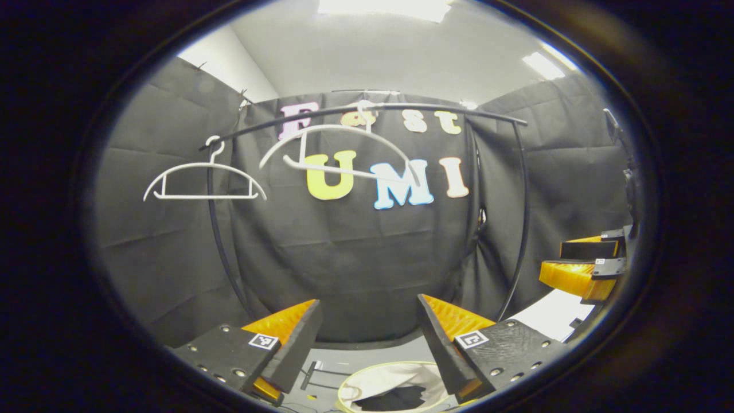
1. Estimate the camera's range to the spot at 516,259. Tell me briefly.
The camera is 81.0 cm from the spot at 516,259.
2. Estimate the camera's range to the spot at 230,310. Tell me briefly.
The camera is 71.2 cm from the spot at 230,310.
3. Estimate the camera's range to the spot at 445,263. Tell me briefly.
The camera is 97.0 cm from the spot at 445,263.
